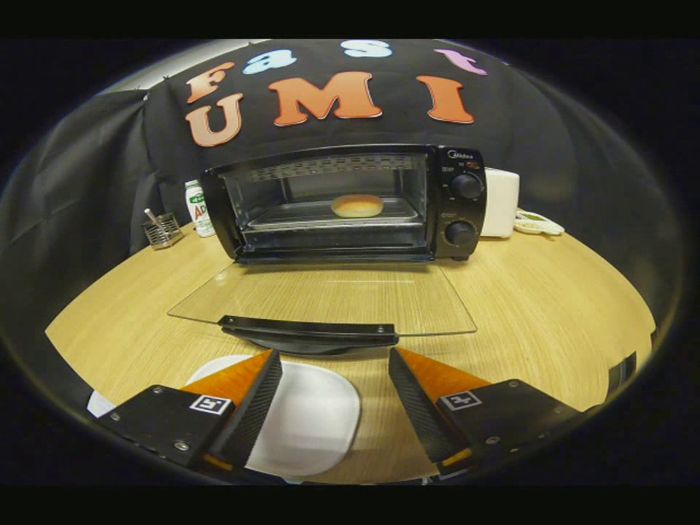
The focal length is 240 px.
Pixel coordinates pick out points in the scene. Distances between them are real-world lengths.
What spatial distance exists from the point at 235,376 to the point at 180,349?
0.147 meters

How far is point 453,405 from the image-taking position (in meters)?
0.066

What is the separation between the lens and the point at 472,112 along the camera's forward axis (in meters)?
0.555

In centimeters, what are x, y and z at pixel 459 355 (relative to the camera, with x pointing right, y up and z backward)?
(9.3, -8.8, -16.6)

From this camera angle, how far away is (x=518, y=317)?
192 mm

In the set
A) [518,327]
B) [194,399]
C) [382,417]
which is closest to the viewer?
[194,399]

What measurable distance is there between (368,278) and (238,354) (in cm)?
17.8

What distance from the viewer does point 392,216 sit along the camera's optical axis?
30.9 centimetres

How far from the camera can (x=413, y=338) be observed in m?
0.192

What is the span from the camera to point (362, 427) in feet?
0.372

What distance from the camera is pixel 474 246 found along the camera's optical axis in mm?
278

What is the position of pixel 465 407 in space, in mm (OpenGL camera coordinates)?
(45, -61, -62)

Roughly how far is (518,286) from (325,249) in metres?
0.263

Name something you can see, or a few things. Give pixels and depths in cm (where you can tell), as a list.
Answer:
- bottle [198,210]
- round bun [357,206]
- small wire holder [161,230]
- small dish [538,224]
- white plate [312,419]
- white box [502,203]: 32.2 cm

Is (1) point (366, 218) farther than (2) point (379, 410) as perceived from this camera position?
Yes

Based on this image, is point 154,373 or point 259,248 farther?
point 259,248

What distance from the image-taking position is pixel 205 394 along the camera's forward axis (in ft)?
0.244

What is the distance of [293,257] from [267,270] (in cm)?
4.7
